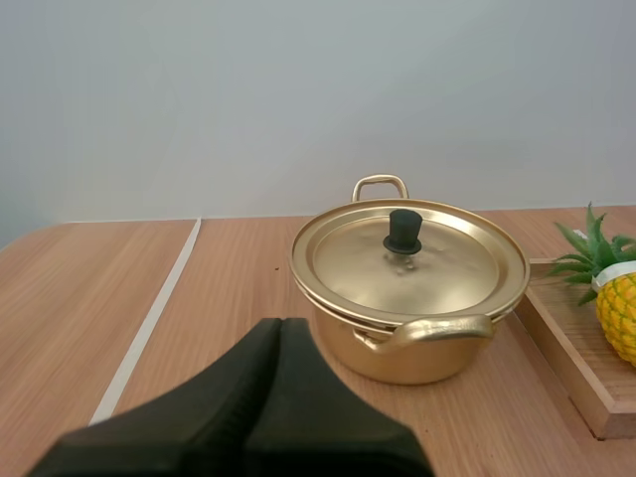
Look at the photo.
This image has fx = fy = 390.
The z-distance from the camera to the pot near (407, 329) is 198 mm.
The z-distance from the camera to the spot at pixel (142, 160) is 457 mm.
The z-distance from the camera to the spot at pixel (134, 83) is 412 mm.
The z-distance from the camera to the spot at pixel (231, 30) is 387 mm.
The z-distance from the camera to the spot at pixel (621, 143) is 459 mm.
